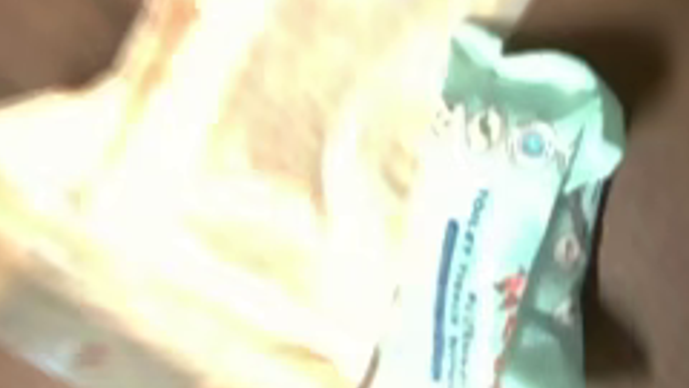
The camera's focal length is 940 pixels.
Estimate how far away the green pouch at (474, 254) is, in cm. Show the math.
Actual span: about 5.4 cm
Endpoints: (407, 250), (585, 262)
Apparent span = sqrt((585 - 407)^2 + (262 - 250)^2) = 178 px
Distance from the camera = focal length * actual span / apparent span = 940 * 5.4 / 178 = 28.5 cm
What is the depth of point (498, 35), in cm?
30.2
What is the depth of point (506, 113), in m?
0.268
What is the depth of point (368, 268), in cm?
30.5
